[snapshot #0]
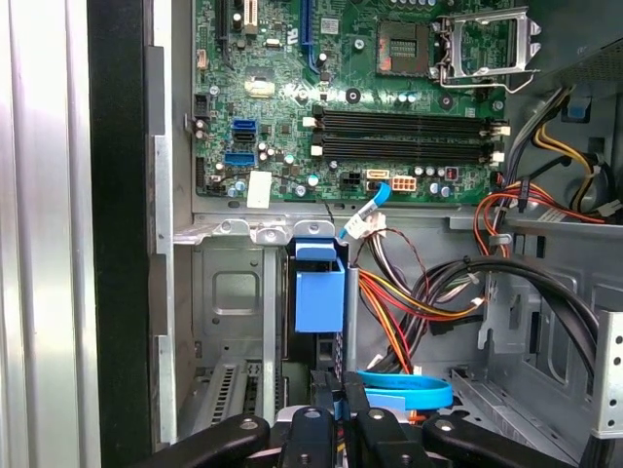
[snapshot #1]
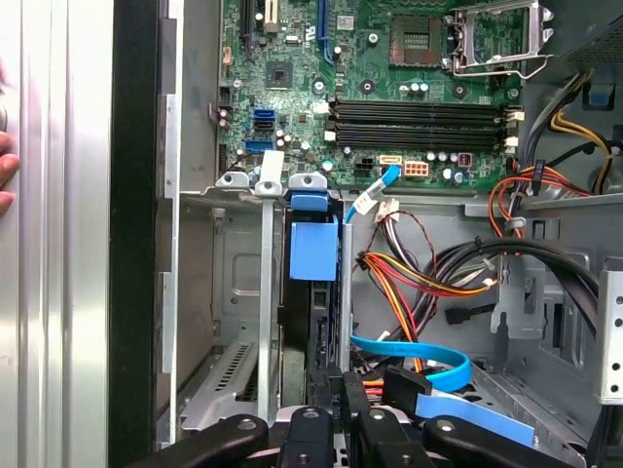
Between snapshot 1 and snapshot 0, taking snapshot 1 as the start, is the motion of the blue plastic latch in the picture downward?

yes

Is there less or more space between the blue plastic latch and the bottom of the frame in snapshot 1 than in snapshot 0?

more

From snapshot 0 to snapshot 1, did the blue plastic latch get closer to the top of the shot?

yes

